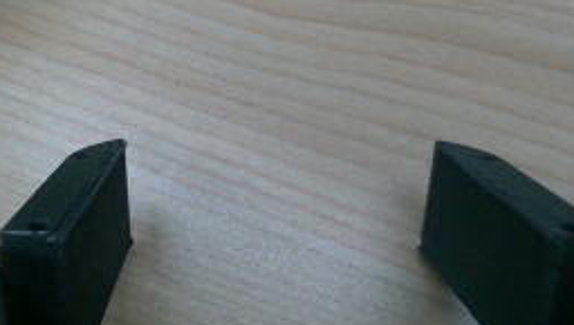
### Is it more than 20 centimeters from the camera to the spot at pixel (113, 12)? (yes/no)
No

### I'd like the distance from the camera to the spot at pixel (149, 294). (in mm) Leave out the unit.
111

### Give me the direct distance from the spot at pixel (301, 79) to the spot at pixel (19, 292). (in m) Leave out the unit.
0.09

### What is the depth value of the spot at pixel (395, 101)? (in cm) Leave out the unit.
13

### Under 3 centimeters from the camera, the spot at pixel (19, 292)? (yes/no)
No

